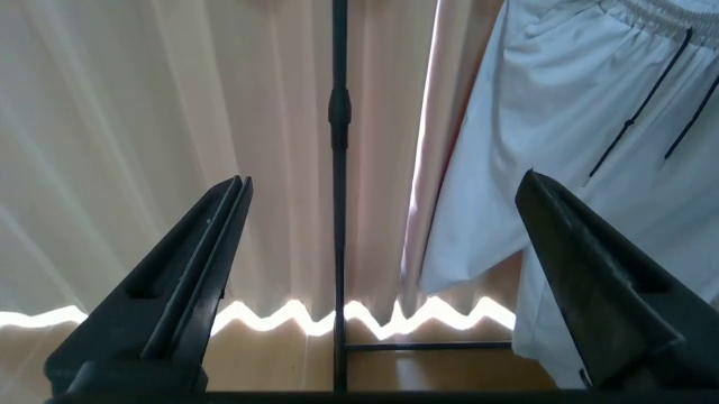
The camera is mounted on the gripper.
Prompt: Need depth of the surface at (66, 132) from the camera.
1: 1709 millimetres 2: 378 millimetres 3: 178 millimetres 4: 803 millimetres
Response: 4: 803 millimetres

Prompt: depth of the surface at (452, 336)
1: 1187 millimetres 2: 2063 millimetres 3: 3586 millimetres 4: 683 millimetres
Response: 1: 1187 millimetres

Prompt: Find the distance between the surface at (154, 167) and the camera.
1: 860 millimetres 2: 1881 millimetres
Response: 1: 860 millimetres

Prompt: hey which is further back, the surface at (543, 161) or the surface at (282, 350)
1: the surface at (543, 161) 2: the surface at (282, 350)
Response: 2: the surface at (282, 350)

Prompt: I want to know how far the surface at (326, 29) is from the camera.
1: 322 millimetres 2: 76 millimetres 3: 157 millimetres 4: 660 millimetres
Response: 4: 660 millimetres

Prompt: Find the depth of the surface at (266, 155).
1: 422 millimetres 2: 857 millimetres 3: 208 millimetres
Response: 2: 857 millimetres

